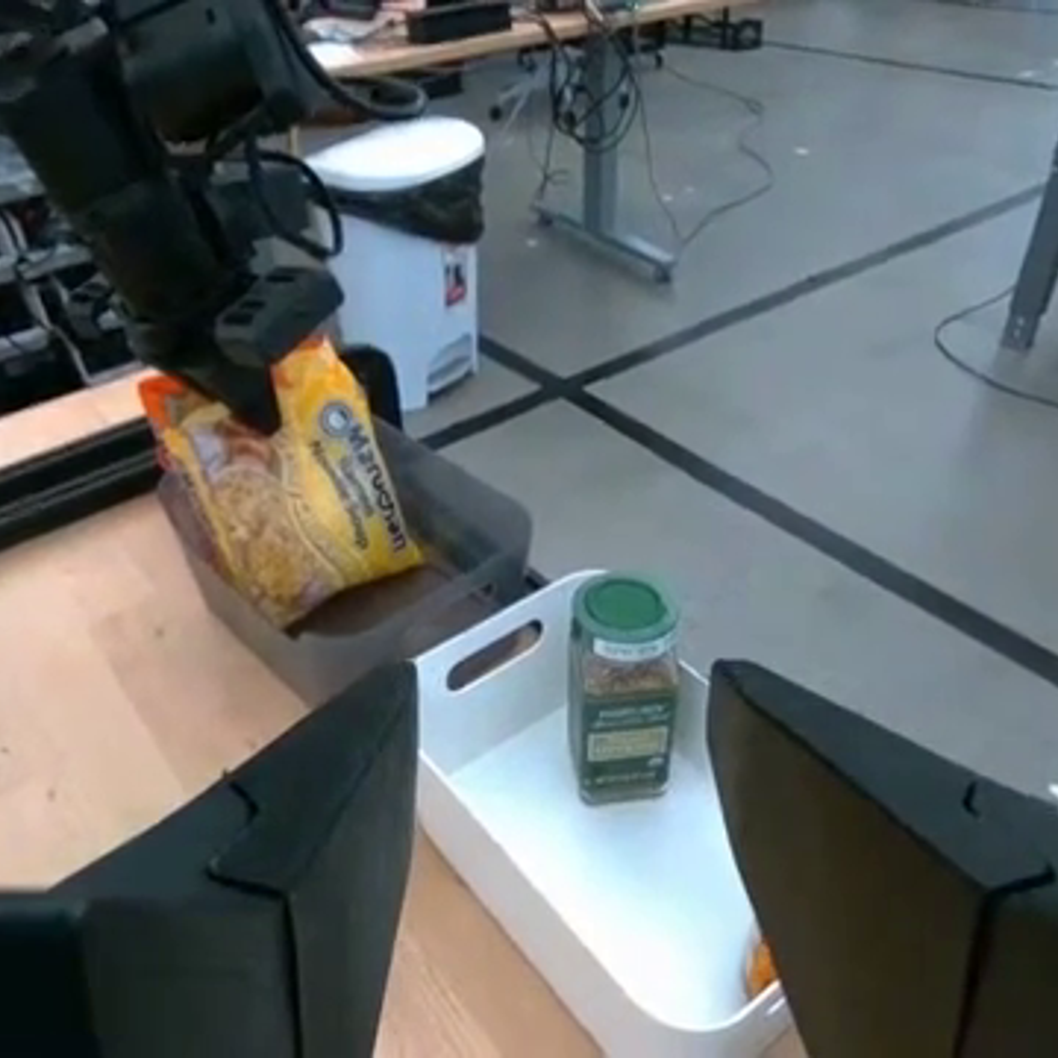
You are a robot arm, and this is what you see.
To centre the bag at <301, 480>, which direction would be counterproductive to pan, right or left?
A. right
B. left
A.
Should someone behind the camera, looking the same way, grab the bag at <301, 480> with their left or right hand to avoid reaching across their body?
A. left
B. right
A.
